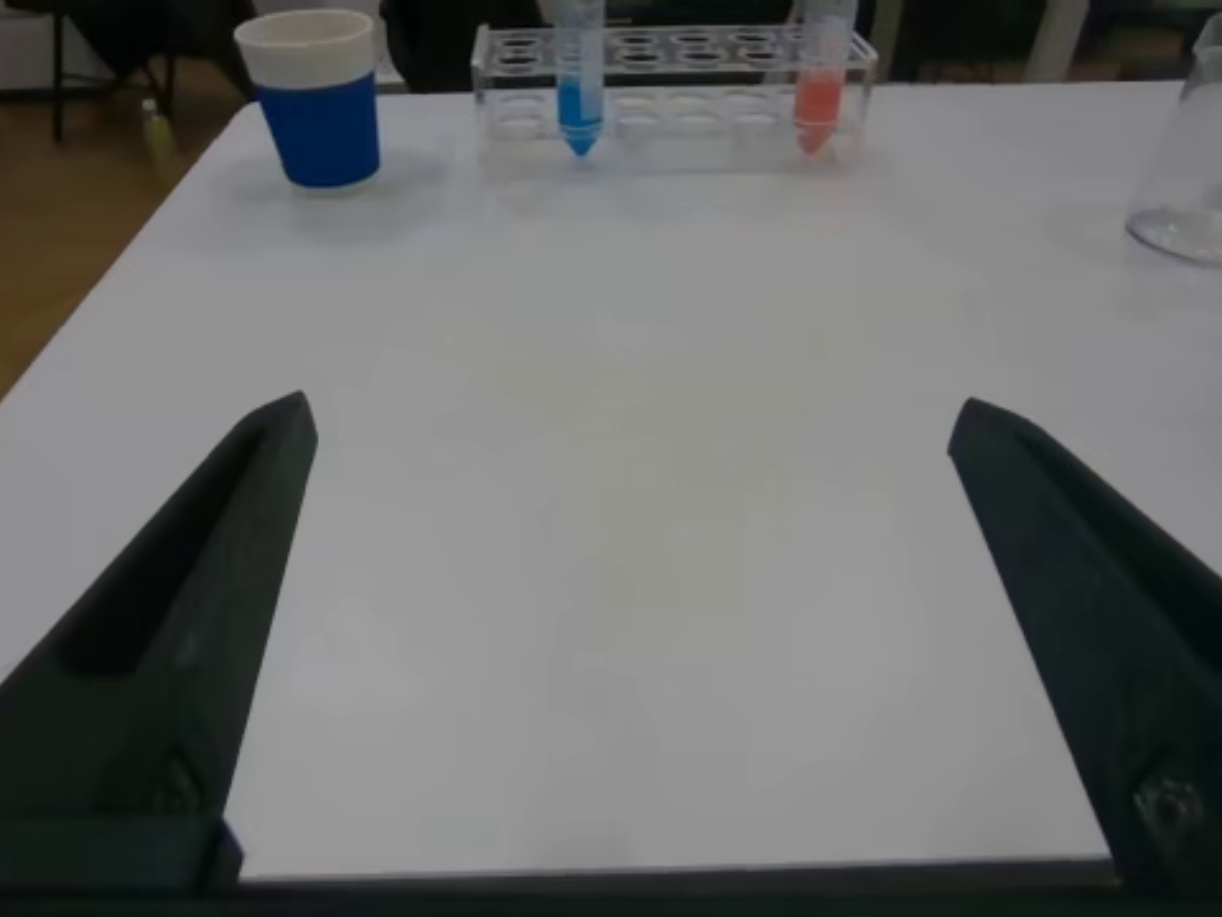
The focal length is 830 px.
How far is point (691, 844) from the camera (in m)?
0.216
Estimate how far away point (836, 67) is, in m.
0.482
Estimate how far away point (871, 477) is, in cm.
31.7
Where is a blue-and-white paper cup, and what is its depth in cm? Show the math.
Position in the image: (309, 47)
Edges: (261, 102), (375, 97)
Size in the image = √((375 − 261)² + (102 − 97)²) = 114 px
Actual size ≈ 6.4 cm
Depth = focal length × actual size ÷ size in the image = 830 × 6.4 ÷ 114 = 46.6 cm
